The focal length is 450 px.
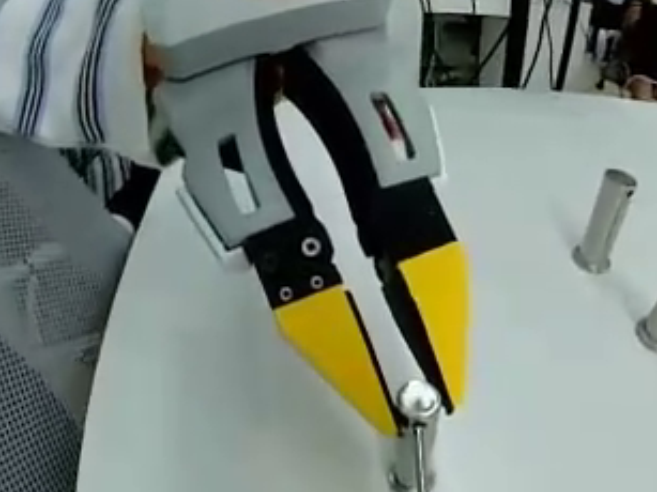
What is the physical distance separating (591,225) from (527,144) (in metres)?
0.172

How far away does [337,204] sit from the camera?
32.0 centimetres

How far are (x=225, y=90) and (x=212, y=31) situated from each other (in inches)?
0.88

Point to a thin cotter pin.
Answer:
(422, 488)

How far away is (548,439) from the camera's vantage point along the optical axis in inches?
6.51

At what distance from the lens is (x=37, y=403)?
20.3cm

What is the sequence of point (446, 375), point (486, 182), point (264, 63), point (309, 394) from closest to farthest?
point (446, 375), point (264, 63), point (309, 394), point (486, 182)

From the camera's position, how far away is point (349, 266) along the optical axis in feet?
0.875

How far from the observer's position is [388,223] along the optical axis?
0.426 ft

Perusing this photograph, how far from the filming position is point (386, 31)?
0.146 meters

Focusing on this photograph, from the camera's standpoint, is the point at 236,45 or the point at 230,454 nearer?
the point at 236,45

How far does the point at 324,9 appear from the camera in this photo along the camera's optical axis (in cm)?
12.4

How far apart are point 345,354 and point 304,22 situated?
0.099 metres

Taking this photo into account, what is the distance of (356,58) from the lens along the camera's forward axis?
0.466 ft

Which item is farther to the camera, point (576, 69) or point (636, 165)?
point (576, 69)

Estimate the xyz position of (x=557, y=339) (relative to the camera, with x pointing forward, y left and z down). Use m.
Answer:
(0.209, -0.117, 0.045)

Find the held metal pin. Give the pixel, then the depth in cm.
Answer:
[418,407], 11.9 cm

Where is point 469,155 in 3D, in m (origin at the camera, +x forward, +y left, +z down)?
(0.369, -0.116, -0.080)
